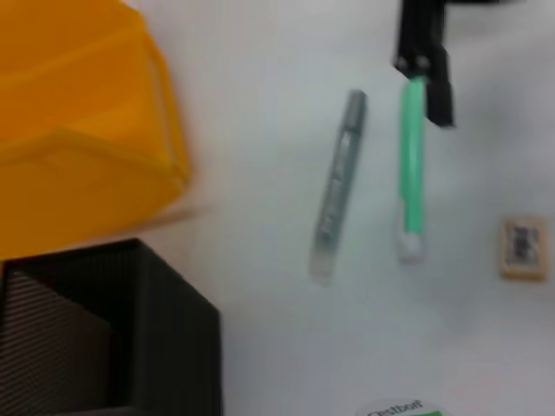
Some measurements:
Prompt: the depth at point <251, 33> in cm? No need to be exact.
Response: 44 cm

Prompt: Estimate depth: point <290, 117>. Measure in cm. No need to be exact.
Response: 39 cm

Prompt: From the camera, how far is point <125, 139> in cm? No need to be exact.
Response: 41 cm

Prompt: Give the 3D distance separating point <279, 340> and point <90, 29>. Measure in cm. No need to be exact.
Response: 25 cm

Prompt: Can you tell how far point <90, 29> is from the camera in cm? No need to be exact.
Response: 37 cm

Prompt: what is distance of point <428, 167> to the camera
Measure in cm. No need to be exact.
Response: 34 cm

Prompt: How far is point <290, 117> to point <428, 167> in cm? No need to be exact.
Response: 11 cm

